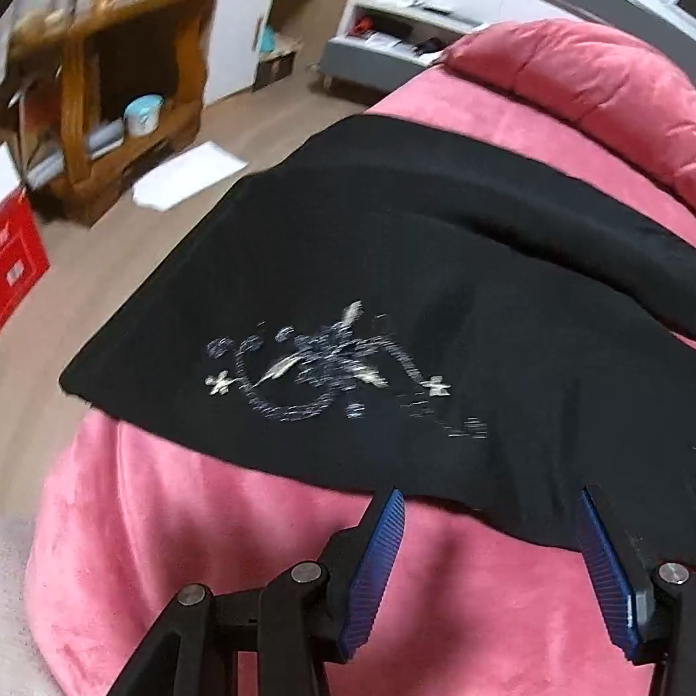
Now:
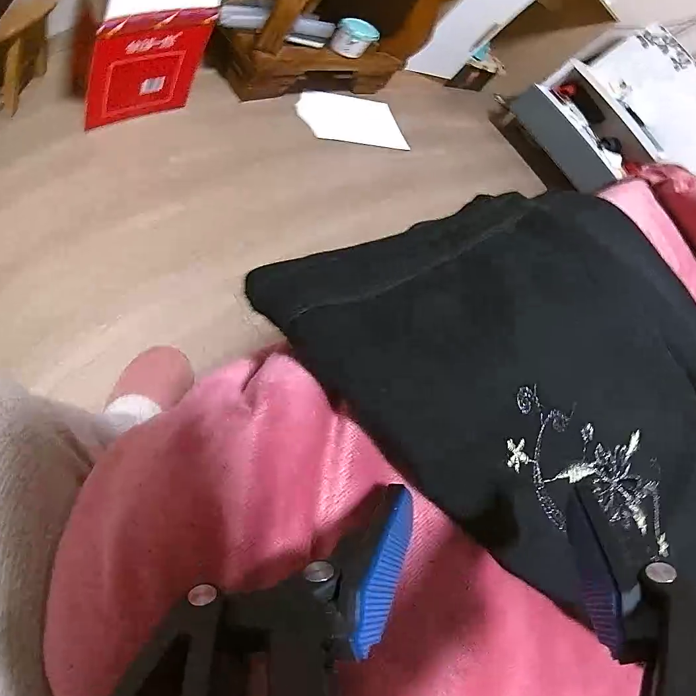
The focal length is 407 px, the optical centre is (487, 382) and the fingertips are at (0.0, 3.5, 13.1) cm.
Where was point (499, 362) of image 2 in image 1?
[182, 335]
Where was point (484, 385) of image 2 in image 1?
[174, 356]
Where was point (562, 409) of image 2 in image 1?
[254, 333]
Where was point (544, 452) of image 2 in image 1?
[248, 369]
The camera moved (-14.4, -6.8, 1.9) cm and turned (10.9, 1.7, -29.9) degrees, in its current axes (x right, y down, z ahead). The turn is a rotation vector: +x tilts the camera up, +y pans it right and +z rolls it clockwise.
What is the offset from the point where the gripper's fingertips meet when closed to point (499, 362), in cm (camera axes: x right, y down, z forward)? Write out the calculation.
In image 1: (182, 335)
Lens distortion: too large to triangulate
Depth ~ 16.9 cm
Right of the camera = (x - centre x) * depth / focal length = (499 - 487) * 16.9 / 407 = 0.5 cm
Down from the camera = (y - centre y) * depth / focal length = (362 - 382) * 16.9 / 407 = -0.8 cm
Offset = (right, down, depth) - fingertips = (0.5, -0.8, 16.9) - (0.0, 3.5, 13.1) = (0.5, -4.3, 3.8) cm
Between the fingers? no
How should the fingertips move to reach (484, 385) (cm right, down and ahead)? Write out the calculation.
In image 1: (174, 356)
Lens distortion: too large to triangulate
Depth ~ 15.9 cm
Right of the camera = (x - centre x) * depth / focal length = (484 - 487) * 15.9 / 407 = -0.1 cm
Down from the camera = (y - centre y) * depth / focal length = (385 - 382) * 15.9 / 407 = 0.1 cm
Offset = (right, down, depth) - fingertips = (-0.1, 0.1, 15.9) - (0.0, 3.5, 13.1) = (-0.1, -3.4, 2.8) cm
Between the fingers? no
